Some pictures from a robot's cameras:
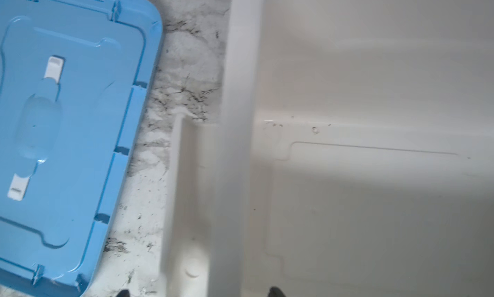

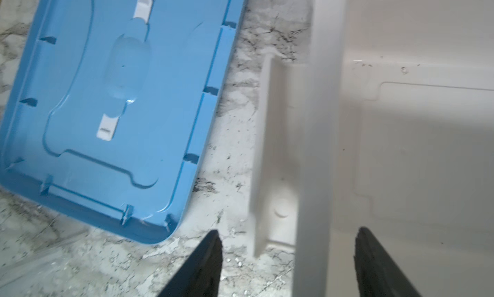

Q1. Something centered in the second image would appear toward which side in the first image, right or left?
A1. left

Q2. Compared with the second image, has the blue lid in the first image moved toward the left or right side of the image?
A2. left

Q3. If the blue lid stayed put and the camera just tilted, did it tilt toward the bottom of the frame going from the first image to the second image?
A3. yes

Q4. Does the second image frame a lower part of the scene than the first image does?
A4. yes

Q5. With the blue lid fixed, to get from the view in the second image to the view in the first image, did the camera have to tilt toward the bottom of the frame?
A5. no

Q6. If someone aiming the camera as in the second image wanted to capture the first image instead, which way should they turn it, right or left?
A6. right

